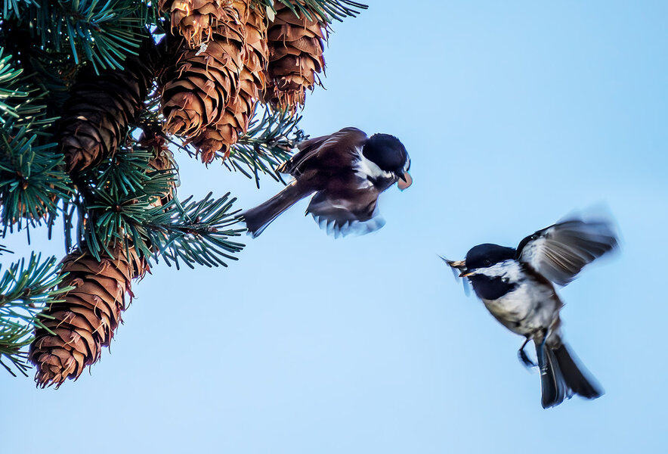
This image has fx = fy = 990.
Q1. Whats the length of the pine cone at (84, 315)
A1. 92 mm.

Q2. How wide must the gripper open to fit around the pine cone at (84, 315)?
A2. 38 mm.

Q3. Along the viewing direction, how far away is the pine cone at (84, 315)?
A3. 570 mm.

